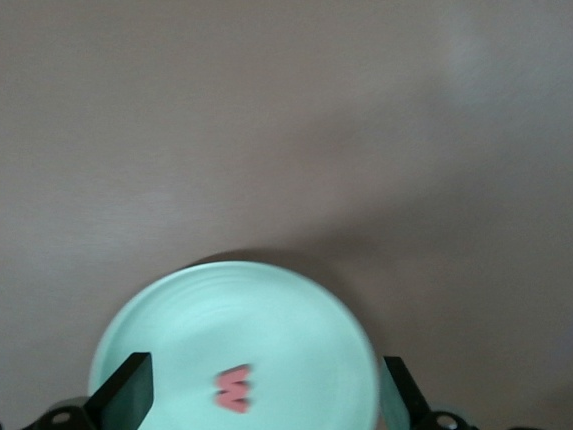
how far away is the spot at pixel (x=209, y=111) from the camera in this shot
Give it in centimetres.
It's roughly 27.6 centimetres from the lens.
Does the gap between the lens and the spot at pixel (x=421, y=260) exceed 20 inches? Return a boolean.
false
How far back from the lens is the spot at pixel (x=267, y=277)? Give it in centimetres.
Depth: 27.0 centimetres.
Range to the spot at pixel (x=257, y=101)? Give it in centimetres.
Somewhere near 27.6 centimetres.
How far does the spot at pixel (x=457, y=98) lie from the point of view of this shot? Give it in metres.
Looks like 0.279 metres.
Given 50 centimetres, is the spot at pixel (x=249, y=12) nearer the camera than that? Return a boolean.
true
